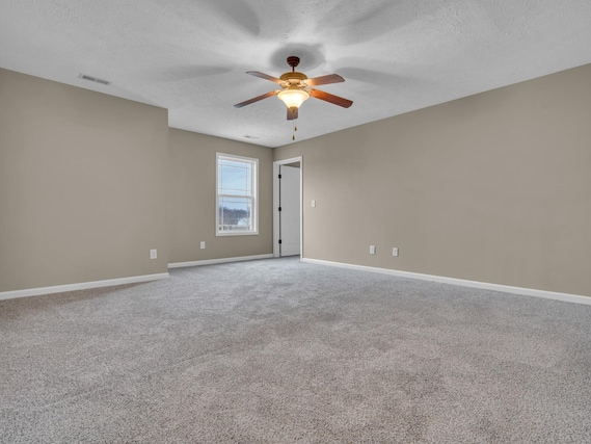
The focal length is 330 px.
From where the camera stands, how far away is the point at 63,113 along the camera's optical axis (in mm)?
3937

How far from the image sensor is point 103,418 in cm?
146

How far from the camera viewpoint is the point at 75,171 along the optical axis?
13.2 ft

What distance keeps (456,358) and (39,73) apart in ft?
15.8

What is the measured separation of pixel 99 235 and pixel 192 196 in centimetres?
203

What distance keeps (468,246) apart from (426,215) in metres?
0.71

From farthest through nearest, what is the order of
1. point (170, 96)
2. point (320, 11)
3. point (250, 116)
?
point (250, 116) > point (170, 96) > point (320, 11)

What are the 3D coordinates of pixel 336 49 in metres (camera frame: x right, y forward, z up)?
(0.38, 3.09, 1.60)

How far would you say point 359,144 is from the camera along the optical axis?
5625mm

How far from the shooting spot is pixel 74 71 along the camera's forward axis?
3.60m

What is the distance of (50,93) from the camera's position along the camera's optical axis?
3842mm

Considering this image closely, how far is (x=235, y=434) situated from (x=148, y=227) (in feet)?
12.7

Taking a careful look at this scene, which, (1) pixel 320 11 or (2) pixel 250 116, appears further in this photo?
(2) pixel 250 116

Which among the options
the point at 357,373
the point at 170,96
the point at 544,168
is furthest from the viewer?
the point at 170,96

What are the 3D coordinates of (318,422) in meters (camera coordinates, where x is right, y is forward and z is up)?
(0.10, 1.44, -0.87)

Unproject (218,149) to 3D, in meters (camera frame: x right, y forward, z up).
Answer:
(-1.47, 6.39, 1.39)

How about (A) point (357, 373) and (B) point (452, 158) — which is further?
(B) point (452, 158)

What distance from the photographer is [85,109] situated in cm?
409

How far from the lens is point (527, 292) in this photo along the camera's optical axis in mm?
3767

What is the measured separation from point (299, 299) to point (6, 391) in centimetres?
242

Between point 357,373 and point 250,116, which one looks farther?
point 250,116

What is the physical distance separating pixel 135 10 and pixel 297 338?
9.03 feet

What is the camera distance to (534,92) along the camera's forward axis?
146 inches
